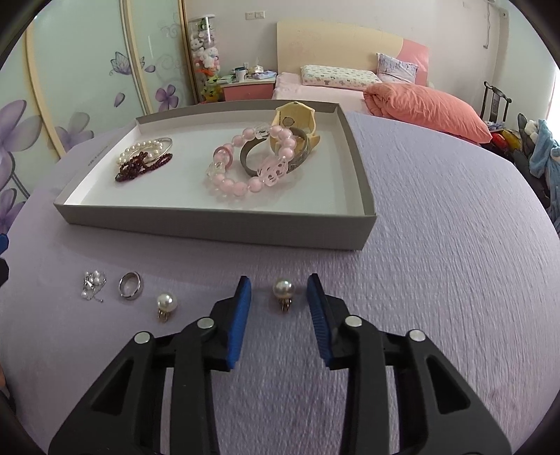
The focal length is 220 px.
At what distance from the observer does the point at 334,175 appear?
0.634ft

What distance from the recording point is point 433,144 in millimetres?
254

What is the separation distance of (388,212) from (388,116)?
99.9 cm

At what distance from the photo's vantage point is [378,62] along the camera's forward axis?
138.3cm

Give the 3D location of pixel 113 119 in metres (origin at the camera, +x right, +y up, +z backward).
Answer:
(-1.024, 0.666, -0.911)

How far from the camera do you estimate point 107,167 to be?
9.13 inches

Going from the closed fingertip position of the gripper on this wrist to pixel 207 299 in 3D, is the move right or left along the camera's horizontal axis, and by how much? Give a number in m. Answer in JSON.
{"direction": "left", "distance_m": 0.046}

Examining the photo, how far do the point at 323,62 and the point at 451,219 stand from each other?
2032 millimetres

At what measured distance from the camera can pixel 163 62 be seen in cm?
118.5

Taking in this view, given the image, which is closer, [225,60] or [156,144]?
[156,144]

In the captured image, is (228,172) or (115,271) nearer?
(115,271)

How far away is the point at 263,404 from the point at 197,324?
0.198 feet

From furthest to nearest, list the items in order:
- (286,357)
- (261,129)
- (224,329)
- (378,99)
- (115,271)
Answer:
1. (378,99)
2. (261,129)
3. (115,271)
4. (286,357)
5. (224,329)

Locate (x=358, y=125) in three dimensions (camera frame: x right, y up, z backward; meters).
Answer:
(0.115, 0.148, -0.274)

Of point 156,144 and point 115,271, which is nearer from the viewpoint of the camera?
point 115,271

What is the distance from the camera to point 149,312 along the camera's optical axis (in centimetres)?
11.6

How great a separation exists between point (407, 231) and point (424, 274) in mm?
40

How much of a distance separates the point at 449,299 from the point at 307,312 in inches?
4.18

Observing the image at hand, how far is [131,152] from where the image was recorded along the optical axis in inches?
9.42

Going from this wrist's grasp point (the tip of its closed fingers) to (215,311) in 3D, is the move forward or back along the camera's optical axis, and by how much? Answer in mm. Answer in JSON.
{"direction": "back", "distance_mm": 44}

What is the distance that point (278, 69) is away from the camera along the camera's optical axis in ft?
5.292

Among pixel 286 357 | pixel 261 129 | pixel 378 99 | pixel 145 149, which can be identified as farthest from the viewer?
pixel 378 99

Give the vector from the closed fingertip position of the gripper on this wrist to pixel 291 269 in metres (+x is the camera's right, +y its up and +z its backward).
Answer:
(0.007, 0.010, -0.007)

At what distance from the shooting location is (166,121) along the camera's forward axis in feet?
0.911

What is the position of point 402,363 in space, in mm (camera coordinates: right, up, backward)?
(45, -50, -58)

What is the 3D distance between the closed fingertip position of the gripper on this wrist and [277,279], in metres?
0.005

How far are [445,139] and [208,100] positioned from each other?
2083 mm
